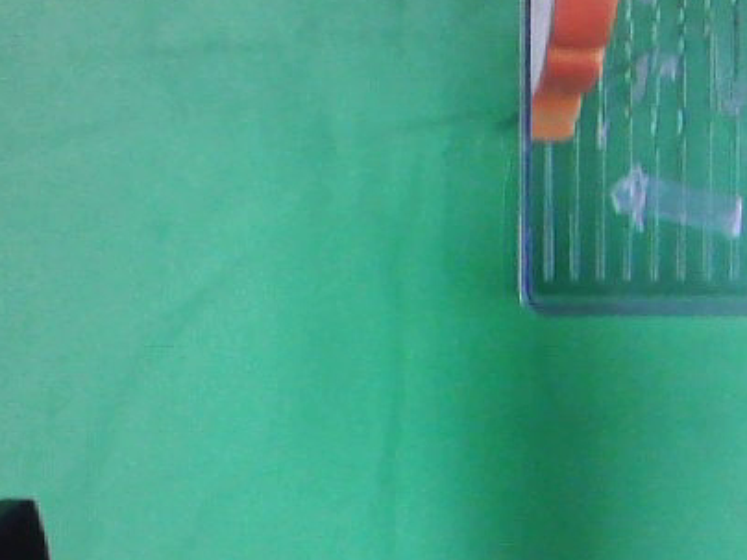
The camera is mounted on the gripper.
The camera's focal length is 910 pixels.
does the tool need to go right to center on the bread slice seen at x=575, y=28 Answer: yes
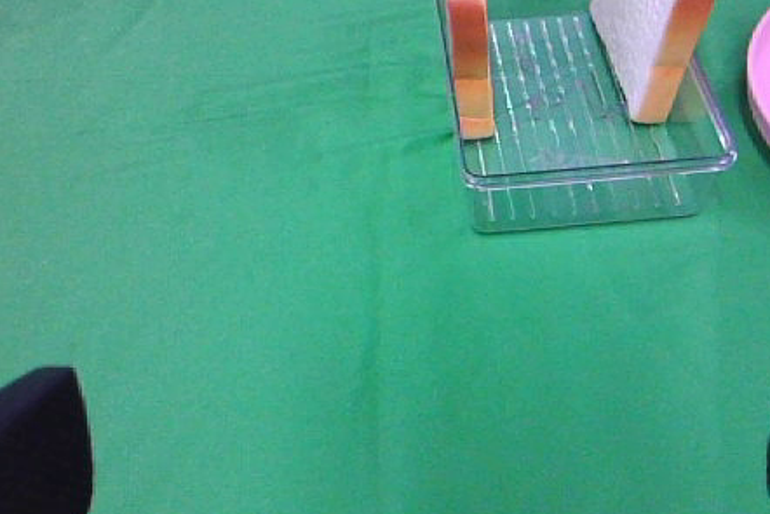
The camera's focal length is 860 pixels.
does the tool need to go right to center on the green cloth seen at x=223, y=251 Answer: no
